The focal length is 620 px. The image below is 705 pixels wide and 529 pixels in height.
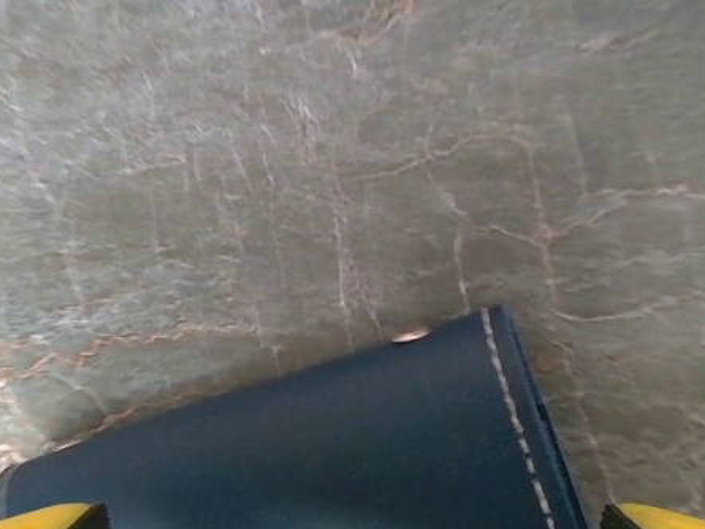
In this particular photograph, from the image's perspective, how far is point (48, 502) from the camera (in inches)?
4.63

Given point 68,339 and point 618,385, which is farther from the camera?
point 68,339

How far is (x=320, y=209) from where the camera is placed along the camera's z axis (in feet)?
0.369

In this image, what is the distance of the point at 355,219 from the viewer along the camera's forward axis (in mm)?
111

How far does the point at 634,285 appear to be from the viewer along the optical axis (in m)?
0.101

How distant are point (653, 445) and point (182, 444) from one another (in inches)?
3.22

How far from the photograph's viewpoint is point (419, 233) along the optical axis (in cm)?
10.8

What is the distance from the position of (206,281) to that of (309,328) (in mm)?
22

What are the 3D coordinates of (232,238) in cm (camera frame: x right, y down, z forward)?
(-2.3, -0.5, 11.7)

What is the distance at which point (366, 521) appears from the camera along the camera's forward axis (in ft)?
0.325

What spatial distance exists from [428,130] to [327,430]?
0.053 metres

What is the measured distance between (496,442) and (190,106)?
0.081 metres

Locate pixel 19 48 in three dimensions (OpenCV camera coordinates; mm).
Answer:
(-66, -43, 125)

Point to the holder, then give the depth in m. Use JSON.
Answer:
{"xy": [344, 464], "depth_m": 0.101}

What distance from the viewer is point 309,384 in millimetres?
107

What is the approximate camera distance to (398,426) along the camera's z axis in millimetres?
98
